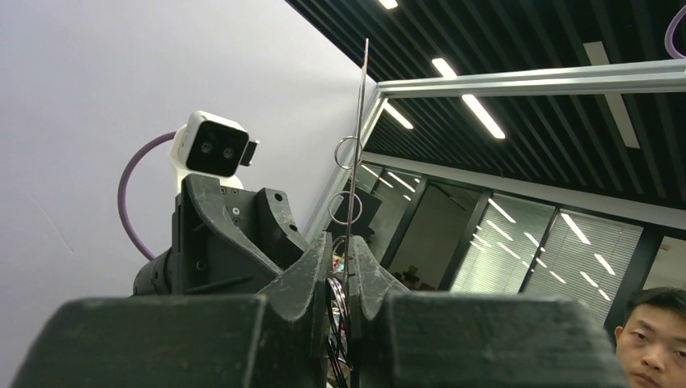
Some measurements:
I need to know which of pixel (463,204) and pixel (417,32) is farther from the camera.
pixel (463,204)
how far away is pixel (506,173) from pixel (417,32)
roughly 218 cm
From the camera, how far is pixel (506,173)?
roughly 394 cm
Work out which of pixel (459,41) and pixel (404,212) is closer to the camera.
pixel (459,41)
